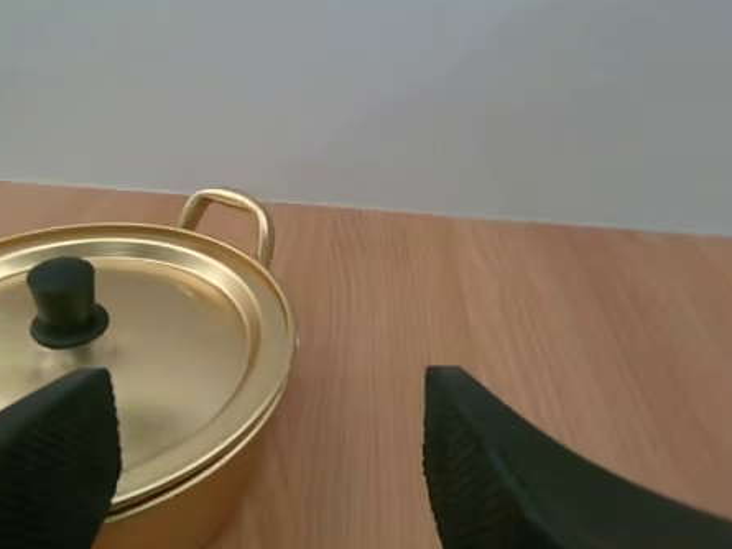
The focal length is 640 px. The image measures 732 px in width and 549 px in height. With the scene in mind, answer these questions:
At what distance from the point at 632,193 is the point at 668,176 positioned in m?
0.028

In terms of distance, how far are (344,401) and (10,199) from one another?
321mm

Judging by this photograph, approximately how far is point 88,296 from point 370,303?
0.193m

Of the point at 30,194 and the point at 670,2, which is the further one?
the point at 30,194

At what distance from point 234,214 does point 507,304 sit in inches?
8.08

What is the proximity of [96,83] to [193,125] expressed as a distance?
7.5 centimetres

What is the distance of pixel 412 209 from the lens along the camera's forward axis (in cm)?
50.2

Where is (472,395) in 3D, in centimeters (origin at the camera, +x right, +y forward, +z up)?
(1.6, 10.0, -1.8)

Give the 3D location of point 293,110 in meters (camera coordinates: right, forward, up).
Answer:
(-0.053, 0.458, 0.119)

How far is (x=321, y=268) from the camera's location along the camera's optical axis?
16.25 inches

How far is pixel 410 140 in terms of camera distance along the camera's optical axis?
0.470 m

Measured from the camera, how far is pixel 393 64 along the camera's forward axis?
437mm

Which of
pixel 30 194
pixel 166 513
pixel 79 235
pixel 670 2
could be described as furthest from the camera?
pixel 30 194

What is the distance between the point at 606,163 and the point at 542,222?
66 millimetres

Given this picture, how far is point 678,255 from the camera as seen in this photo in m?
0.445

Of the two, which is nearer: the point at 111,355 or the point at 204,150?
the point at 111,355

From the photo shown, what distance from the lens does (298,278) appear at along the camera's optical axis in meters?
0.402

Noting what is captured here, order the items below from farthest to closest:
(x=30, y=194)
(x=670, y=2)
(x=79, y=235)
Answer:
1. (x=30, y=194)
2. (x=670, y=2)
3. (x=79, y=235)

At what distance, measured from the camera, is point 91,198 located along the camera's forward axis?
47.4 cm

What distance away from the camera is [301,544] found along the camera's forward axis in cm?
25.3

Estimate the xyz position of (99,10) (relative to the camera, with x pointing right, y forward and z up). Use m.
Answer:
(-0.182, 0.418, 0.181)

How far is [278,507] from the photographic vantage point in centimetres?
26.7

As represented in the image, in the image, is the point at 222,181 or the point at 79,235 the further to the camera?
the point at 222,181
